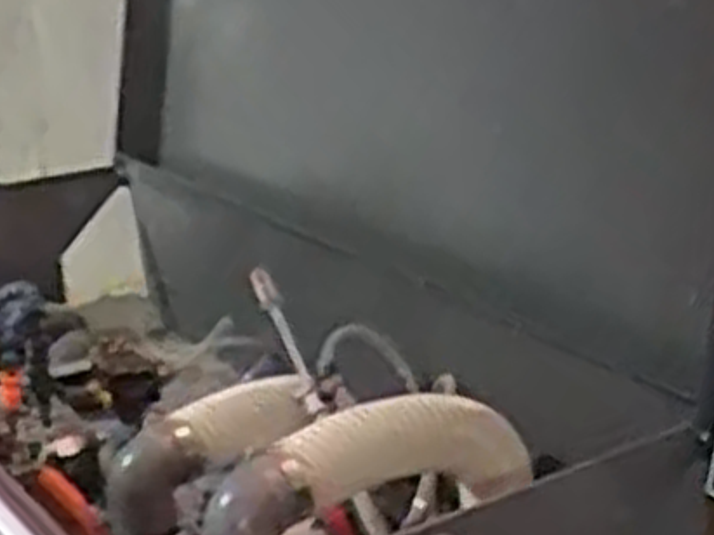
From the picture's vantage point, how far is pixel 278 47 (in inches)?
50.01

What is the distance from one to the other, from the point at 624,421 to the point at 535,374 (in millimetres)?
99

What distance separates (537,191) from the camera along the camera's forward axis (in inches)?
39.79

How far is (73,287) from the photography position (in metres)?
1.576

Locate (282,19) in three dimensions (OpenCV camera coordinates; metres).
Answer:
(-0.069, -0.230, 1.264)

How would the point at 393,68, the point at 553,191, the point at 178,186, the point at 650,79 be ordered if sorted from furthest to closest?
the point at 178,186 → the point at 393,68 → the point at 553,191 → the point at 650,79

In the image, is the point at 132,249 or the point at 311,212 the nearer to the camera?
the point at 311,212

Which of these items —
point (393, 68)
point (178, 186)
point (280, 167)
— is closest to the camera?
point (393, 68)

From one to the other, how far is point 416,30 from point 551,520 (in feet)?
1.554

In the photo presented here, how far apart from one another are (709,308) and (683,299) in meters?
0.033

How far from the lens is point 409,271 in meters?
1.117

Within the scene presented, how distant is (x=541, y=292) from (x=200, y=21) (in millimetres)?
540

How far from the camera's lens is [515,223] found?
1035mm

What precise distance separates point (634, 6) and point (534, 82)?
124mm

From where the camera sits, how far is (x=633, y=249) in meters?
0.907

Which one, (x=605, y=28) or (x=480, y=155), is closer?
(x=605, y=28)

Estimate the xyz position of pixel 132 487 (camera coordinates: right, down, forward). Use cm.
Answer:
(-16.3, 16.0, 98.1)

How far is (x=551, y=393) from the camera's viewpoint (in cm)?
97.1

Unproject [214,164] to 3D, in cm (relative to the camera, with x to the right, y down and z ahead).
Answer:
(-14.2, -10.3, 135.9)

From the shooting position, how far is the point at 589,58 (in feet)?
3.141

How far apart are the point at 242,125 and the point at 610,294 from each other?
517mm

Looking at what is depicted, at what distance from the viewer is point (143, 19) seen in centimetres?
143.1

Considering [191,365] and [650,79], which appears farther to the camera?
[191,365]
